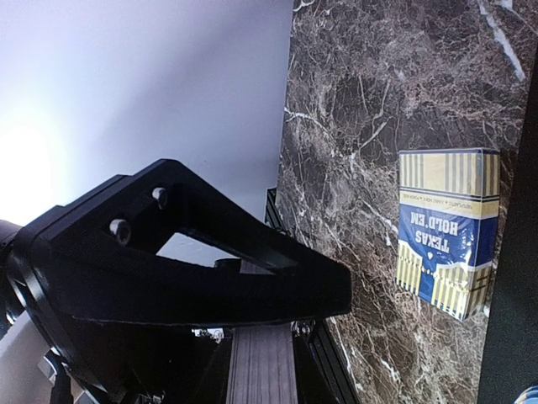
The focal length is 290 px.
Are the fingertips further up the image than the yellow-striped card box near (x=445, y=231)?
No
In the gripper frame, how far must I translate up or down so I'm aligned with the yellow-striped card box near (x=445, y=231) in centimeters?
Up by 1.6 cm
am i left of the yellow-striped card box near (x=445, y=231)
Yes
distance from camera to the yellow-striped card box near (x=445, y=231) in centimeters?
13.3 cm
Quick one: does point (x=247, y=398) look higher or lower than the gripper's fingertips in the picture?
Lower
